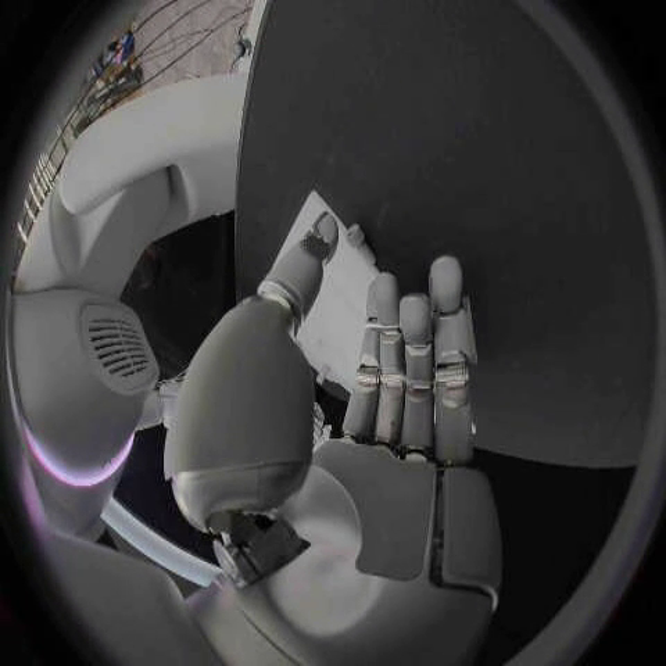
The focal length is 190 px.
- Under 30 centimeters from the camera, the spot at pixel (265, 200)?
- Yes.
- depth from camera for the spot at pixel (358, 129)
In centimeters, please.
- Approx. 8.3 centimeters.
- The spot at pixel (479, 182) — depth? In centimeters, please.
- Approx. 6.8 centimeters.
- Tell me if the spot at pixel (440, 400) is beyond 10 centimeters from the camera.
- No.
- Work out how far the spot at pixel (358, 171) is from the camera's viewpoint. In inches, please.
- Approx. 4.0 inches.
